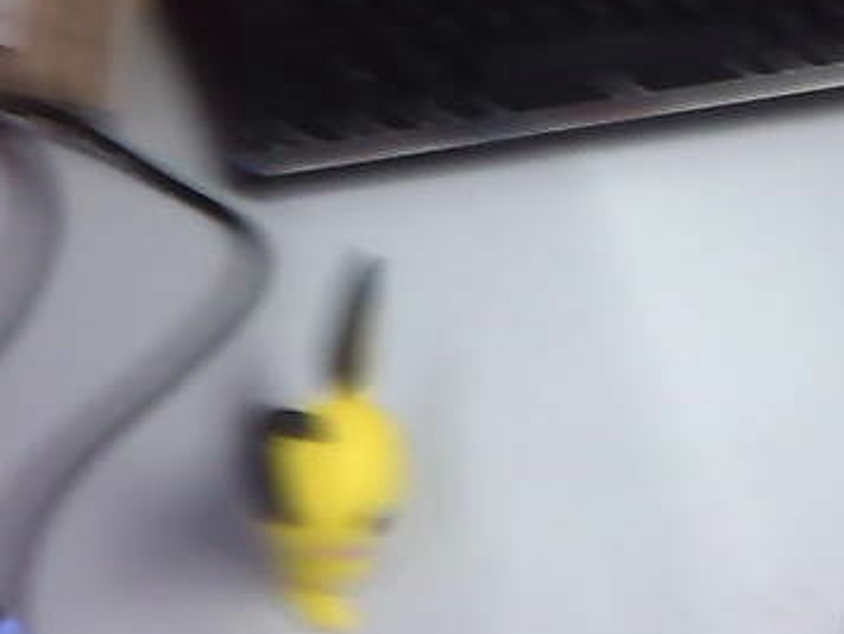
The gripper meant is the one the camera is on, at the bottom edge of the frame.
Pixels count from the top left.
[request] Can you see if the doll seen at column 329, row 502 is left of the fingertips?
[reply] yes
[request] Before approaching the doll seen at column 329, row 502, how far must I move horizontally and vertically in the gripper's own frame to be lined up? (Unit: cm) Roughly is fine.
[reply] left by 3 cm; down by 8 cm
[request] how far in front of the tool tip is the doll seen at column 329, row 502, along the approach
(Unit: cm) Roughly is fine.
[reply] around 9 cm
